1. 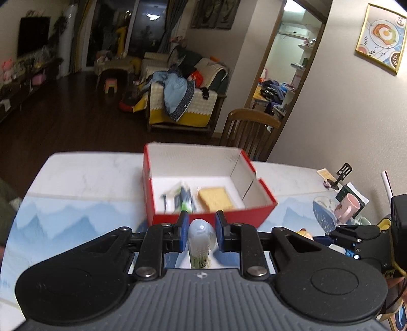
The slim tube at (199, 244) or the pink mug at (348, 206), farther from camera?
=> the pink mug
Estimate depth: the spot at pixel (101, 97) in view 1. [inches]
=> approximately 100.8 inches
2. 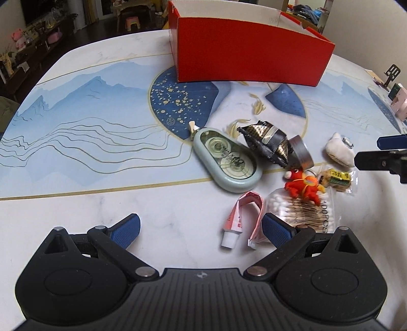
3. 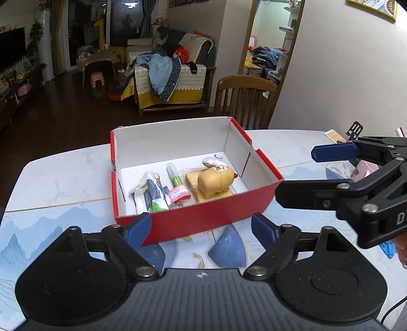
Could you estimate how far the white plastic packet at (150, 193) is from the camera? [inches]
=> approximately 12.7 inches
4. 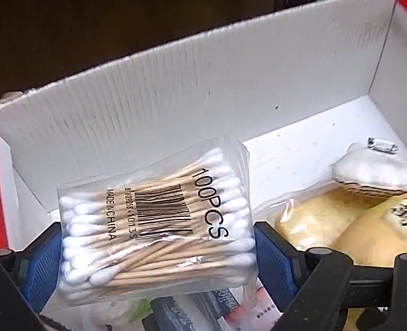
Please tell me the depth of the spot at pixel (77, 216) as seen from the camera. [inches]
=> approximately 5.6 inches
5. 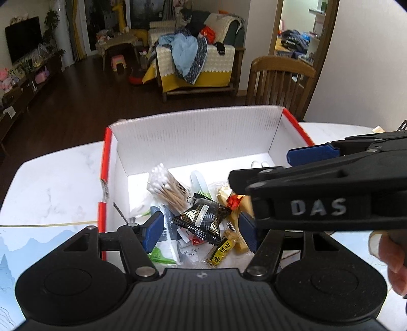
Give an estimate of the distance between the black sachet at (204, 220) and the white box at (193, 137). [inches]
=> approximately 5.4 inches
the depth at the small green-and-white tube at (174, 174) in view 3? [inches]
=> approximately 16.0 inches
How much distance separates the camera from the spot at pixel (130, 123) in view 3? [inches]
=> approximately 72.9 inches
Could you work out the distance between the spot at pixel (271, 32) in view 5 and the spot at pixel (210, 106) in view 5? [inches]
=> approximately 41.0 inches
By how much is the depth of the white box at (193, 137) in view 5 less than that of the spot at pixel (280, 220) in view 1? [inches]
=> 9.1 inches
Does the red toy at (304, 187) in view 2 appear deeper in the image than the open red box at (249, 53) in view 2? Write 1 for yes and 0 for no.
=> 0
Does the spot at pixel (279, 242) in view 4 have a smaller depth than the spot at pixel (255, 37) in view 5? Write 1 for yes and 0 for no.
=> 1
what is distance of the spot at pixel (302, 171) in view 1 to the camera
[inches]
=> approximately 31.5 inches
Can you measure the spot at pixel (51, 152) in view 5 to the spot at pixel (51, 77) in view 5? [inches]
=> approximately 91.9 inches
